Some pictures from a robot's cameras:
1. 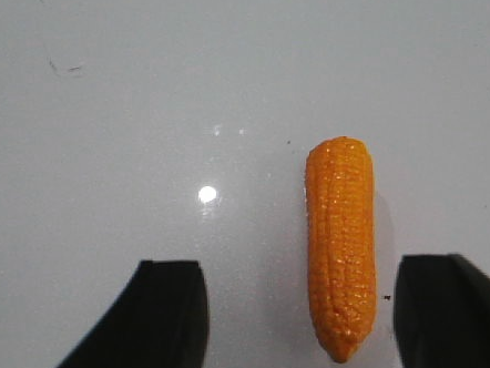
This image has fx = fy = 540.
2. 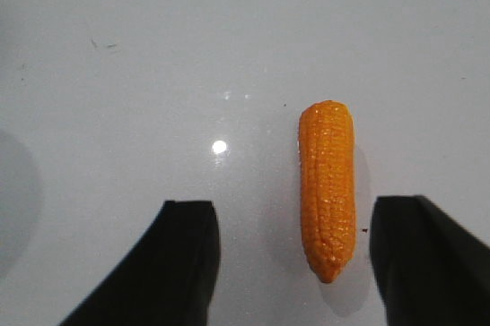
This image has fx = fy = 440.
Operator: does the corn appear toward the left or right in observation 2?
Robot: right
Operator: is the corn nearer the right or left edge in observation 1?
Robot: right
